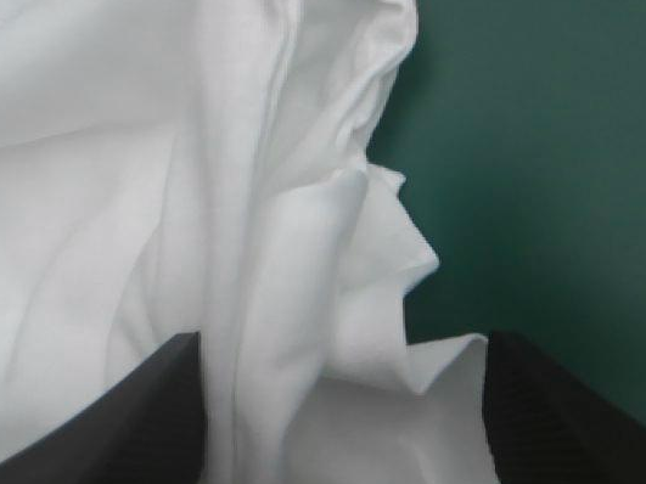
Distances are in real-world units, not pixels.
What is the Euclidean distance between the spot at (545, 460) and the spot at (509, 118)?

Just about 0.086 m.

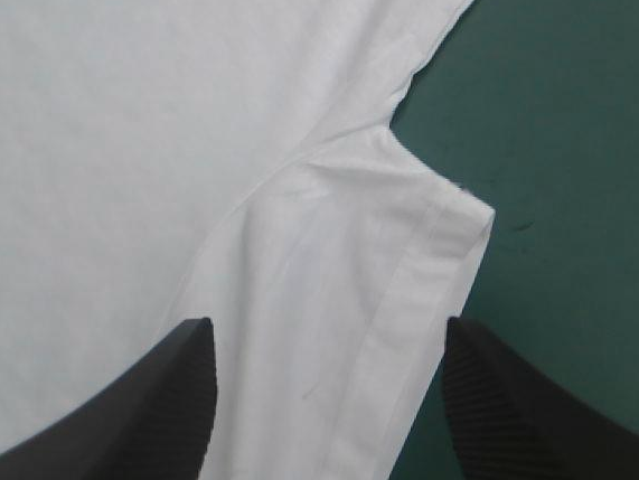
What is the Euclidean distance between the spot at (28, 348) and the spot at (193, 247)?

Just about 0.098 m.

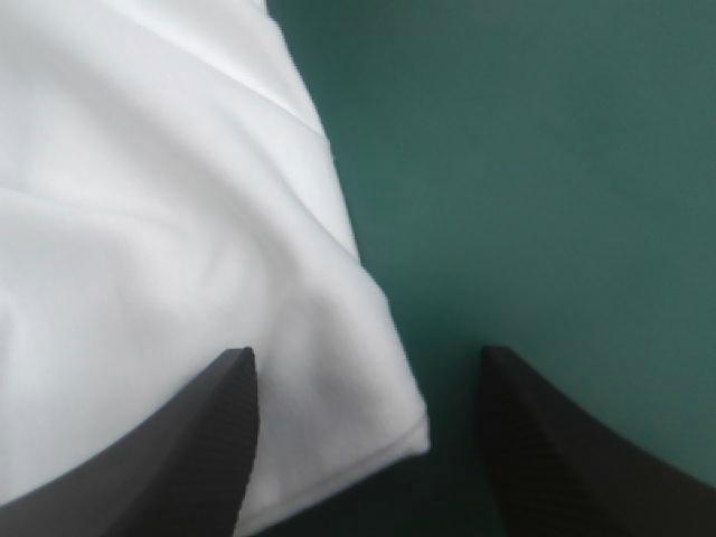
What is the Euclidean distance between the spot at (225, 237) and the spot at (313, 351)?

Just about 0.036 m.

